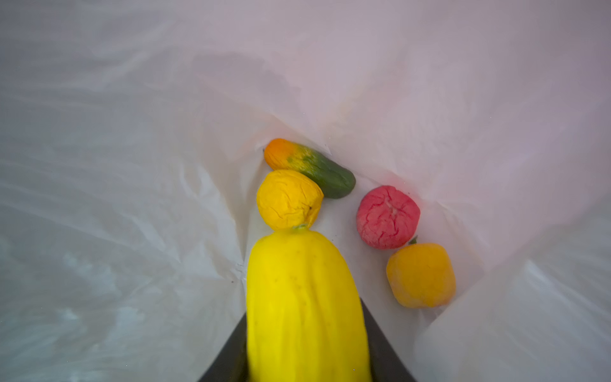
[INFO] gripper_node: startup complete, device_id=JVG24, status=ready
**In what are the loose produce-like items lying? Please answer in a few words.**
In a pale plastic bag

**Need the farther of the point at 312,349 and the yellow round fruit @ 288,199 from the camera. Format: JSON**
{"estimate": "yellow round fruit @ 288,199"}

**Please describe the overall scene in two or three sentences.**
The view looks down onto pale, translucent plastic sheeting that resembles the inside of a bag. Several items resembling fruit or vegetables lie on it, in yellow, red, orange and green. A bright yellow oblong item is in the foreground, with dark gripper fingers on either side of it.

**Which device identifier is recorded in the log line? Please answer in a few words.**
JVG24

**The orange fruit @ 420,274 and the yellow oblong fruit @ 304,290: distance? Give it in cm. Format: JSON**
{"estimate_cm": 18.5}

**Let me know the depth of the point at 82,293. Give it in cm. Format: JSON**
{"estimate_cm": 20.6}

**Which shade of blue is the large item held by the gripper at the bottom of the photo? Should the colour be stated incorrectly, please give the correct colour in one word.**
Yellow

